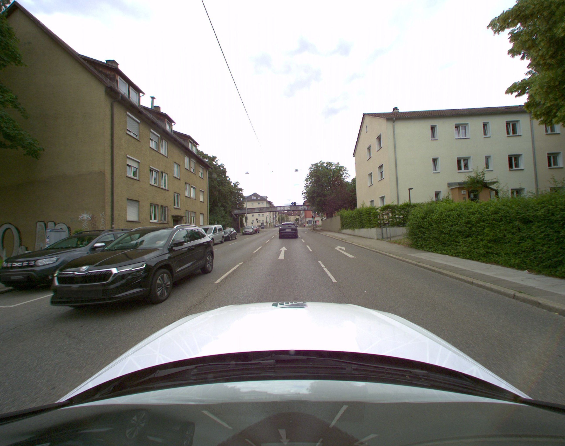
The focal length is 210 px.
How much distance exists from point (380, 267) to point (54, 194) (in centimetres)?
1741

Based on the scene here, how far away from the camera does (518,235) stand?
5419 mm

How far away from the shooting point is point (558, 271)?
4806 millimetres

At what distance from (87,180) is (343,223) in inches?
911

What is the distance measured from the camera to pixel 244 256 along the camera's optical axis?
10.1 m

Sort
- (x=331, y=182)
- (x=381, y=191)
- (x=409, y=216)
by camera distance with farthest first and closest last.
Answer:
(x=331, y=182), (x=381, y=191), (x=409, y=216)

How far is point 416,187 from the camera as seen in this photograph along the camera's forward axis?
717 inches

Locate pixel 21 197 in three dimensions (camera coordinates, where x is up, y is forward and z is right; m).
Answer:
(1.36, 12.13, -15.22)

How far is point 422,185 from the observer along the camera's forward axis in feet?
59.6

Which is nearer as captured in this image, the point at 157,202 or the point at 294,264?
the point at 294,264

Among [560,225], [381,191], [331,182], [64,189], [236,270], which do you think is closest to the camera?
[560,225]

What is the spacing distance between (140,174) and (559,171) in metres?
33.6

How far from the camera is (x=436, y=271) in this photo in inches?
245

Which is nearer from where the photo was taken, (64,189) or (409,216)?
(409,216)

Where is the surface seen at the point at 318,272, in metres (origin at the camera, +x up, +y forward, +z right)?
(-1.57, 6.62, 1.00)

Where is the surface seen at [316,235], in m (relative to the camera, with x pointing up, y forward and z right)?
(-1.67, 25.22, 3.56)

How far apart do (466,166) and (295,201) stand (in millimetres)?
32796

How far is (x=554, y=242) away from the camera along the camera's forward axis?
4806mm

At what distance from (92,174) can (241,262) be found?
1079 centimetres

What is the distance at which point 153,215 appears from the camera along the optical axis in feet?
54.7

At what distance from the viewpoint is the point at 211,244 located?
719 cm

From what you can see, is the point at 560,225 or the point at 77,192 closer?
the point at 560,225

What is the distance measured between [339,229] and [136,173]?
2240 centimetres
